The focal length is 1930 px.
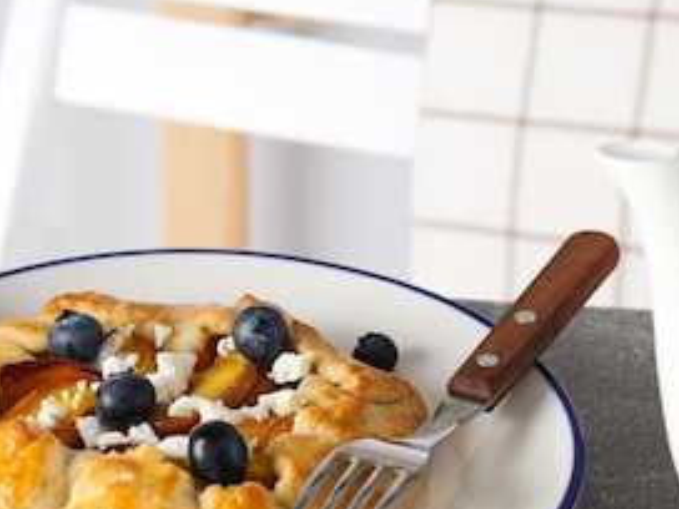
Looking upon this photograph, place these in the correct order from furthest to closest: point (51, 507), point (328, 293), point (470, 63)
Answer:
1. point (470, 63)
2. point (328, 293)
3. point (51, 507)

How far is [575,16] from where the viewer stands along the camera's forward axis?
1.30 meters

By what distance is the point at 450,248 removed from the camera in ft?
4.51

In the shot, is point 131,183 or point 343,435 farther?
point 131,183

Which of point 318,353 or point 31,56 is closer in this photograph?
point 318,353

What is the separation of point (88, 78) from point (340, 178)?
0.84m

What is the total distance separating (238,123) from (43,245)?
0.56 feet

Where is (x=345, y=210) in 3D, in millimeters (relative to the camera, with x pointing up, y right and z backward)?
(51, 7, -2240)

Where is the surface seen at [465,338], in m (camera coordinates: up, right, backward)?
(-0.04, 0.06, -0.96)

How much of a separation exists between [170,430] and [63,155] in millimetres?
1418

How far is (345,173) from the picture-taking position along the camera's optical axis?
2.21 m

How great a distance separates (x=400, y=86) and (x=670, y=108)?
18 centimetres

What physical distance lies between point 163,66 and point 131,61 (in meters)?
0.02

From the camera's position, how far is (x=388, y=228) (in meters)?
2.24

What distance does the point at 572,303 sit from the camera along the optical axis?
0.92 meters

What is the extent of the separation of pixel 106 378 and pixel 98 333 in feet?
0.14

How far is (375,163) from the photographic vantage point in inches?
86.7

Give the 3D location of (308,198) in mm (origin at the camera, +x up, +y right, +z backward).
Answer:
(65, -36, -2237)

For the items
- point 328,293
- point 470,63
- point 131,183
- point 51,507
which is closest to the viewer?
point 51,507

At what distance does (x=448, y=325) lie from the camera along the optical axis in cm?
96

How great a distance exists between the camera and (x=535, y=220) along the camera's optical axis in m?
1.35

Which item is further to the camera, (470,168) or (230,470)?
(470,168)

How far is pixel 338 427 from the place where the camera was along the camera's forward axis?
0.82 m
